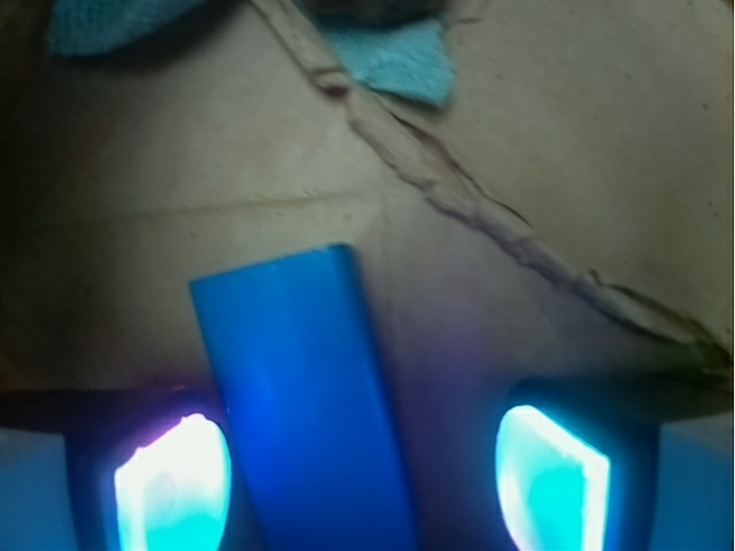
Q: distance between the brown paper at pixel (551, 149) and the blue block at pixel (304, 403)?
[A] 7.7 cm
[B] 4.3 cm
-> A
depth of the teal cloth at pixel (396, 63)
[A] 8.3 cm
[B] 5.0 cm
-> A
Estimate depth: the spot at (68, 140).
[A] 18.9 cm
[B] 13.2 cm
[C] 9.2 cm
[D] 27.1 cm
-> C
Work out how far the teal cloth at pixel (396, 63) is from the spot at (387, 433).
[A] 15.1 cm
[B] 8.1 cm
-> B
